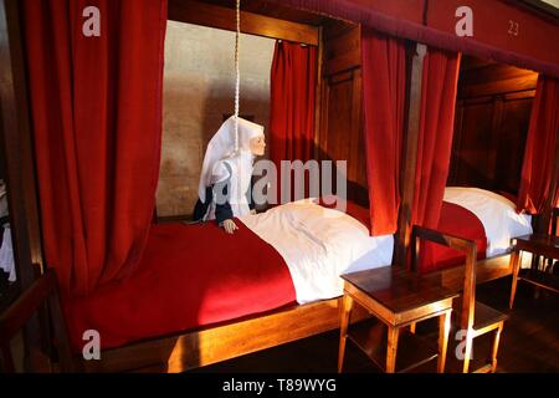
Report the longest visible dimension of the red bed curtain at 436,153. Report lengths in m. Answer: about 1.378 meters
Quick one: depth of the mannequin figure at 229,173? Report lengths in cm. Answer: about 240.6 centimeters
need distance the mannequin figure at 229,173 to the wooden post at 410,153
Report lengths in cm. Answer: about 119.2 centimeters
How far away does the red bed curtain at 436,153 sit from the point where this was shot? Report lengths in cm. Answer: about 221.9 centimeters
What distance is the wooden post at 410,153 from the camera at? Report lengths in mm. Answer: about 2101 millimeters
